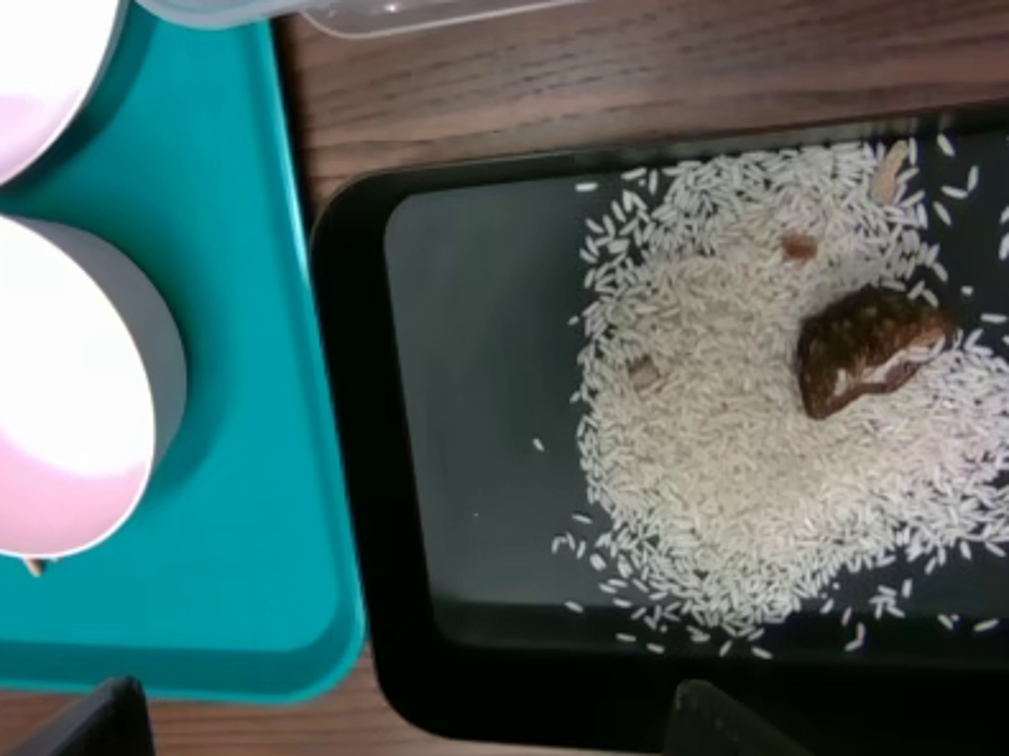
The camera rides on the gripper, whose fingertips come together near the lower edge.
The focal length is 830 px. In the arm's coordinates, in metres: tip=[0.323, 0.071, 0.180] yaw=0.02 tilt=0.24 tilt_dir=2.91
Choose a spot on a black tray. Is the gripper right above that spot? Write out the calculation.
Black tray: at (448, 269)
Going straight down, the gripper lands at: (542, 328)
Offset right in the picture ≈ -0.031 m
Offset up in the picture ≈ 0.017 m
Picture right, in the arm's axes = (cos(yaw), sin(yaw)) = (cos(0.02), sin(0.02)) = (1.000, 0.020)
Picture up, in the arm's axes = (-sin(yaw), cos(yaw)) = (-0.020, 1.000)
Move = offset right × picture right + offset up × picture up = -0.031 × (1.000, 0.020) + 0.017 × (-0.020, 1.000) = (-0.031, 0.016) m
Target = tip + move = (0.323, 0.071) + (-0.031, 0.016) = (0.292, 0.087) m
Distance to move = √((-0.031)² + 0.016²) = 0.035 m
Lined up (within 0.02 m)? 0.035 ≥ 0.02, so no
